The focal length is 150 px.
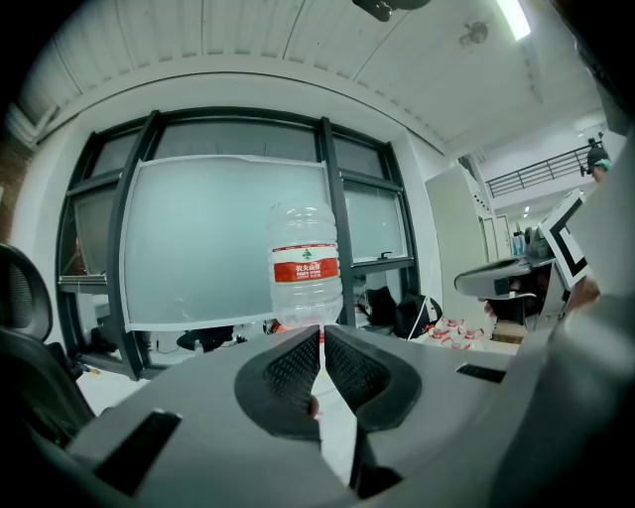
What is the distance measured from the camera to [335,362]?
0.09 m

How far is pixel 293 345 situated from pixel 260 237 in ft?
3.17

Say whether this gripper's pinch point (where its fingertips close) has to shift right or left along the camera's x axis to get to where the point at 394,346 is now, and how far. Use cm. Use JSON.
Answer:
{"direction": "right", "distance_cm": 3.4}

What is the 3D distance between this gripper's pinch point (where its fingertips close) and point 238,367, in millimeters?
71

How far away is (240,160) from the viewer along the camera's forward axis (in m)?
0.93

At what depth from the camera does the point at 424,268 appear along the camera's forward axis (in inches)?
52.83

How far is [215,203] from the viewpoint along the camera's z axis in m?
0.85

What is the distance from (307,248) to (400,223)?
1.45 meters

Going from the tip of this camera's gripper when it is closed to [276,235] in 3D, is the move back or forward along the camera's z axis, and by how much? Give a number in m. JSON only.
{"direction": "forward", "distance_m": 0.316}

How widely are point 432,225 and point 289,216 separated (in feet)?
4.73

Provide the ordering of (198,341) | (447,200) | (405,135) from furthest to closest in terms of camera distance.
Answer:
1. (405,135)
2. (447,200)
3. (198,341)

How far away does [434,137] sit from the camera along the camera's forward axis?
1555mm

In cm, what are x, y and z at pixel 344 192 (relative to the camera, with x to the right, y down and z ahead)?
(23.1, -52.7, 124.8)

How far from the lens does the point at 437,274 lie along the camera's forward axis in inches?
47.13

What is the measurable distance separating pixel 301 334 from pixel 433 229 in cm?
161.7

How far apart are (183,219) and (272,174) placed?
0.70 m

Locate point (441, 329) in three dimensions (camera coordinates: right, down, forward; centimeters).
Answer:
(92.3, 58.0, 86.8)

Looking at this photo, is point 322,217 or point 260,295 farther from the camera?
point 260,295

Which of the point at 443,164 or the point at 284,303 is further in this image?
the point at 443,164

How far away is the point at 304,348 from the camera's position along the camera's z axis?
8.3 cm

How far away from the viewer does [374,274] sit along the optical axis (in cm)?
158.5

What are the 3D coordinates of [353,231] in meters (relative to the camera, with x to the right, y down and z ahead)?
(0.298, -0.181, 1.235)

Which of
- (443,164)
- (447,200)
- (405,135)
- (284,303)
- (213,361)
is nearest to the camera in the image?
(213,361)

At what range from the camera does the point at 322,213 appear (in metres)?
0.44

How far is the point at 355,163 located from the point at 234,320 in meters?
1.77

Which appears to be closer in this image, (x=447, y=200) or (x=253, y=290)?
(x=253, y=290)

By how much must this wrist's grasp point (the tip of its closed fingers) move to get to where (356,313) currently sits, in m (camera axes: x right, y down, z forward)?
(0.431, 0.634, 1.510)
